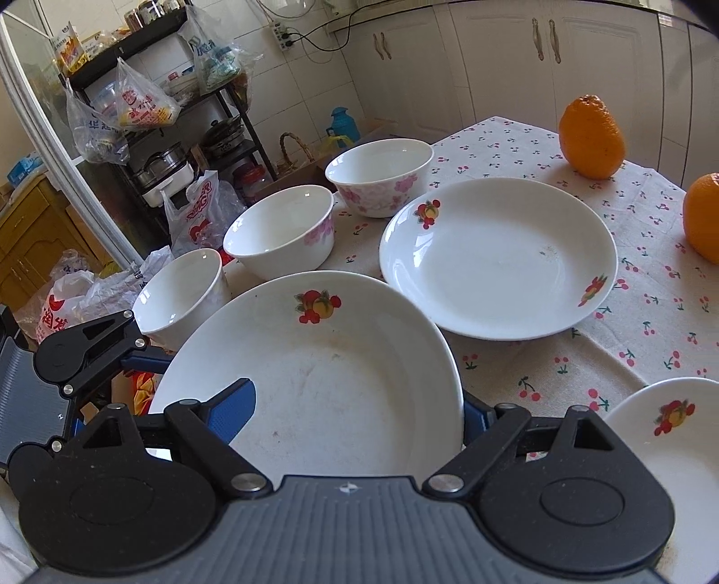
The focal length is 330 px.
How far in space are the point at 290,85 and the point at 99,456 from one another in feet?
6.15

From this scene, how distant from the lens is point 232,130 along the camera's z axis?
4.275 ft

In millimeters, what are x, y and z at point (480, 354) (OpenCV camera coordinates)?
(86, 30, 205)

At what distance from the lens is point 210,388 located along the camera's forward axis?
0.18m

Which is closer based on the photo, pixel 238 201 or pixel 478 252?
pixel 478 252

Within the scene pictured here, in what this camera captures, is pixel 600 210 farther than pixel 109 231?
No

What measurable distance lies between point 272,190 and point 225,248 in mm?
865

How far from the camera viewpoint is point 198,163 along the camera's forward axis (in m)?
1.24

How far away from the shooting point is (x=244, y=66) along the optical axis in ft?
3.21

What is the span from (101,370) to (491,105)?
133.6 cm

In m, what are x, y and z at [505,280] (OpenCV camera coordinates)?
(0.121, -0.021, 0.236)

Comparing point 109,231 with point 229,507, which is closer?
point 229,507

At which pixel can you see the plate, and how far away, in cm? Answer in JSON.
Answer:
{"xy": [324, 381], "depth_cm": 16.5}

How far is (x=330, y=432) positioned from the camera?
0.15 metres

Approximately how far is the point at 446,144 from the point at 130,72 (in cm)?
120.1

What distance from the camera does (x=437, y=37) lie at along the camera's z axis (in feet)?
3.06

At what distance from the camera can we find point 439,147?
41.5cm

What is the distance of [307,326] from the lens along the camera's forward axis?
0.18m
